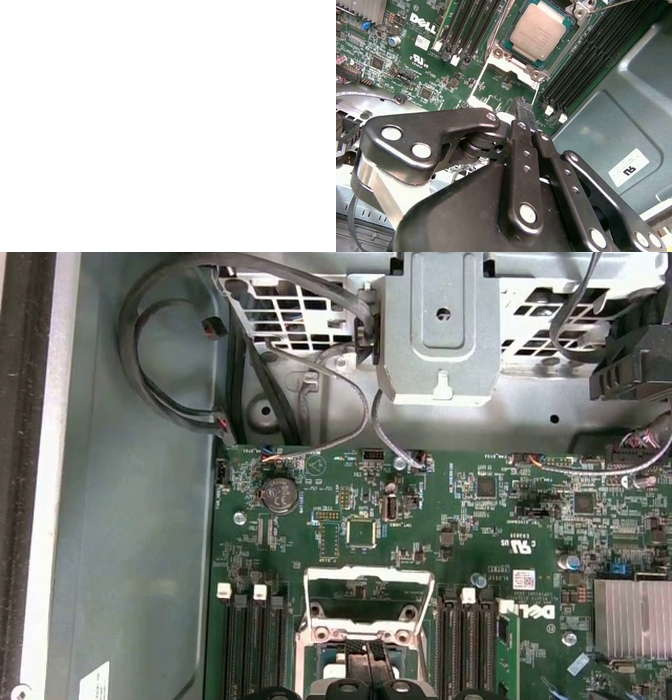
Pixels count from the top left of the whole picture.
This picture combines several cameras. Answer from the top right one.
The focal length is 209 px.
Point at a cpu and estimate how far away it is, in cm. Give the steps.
Location: (538, 32)
Edge pixels: (519, 19), (557, 43)
Apparent size = √((557 − 519)² + (43 − 19)²) = 45 px
Physical size ≈ 4.4 cm
Distance from the camera = focal length × physical size / apparent size = 209 × 4.4 / 45 = 20.4 cm
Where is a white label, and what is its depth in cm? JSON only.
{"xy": [629, 167], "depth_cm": 15.6}
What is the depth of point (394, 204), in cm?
6.5
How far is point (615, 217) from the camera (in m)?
0.095
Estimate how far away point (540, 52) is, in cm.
20.7
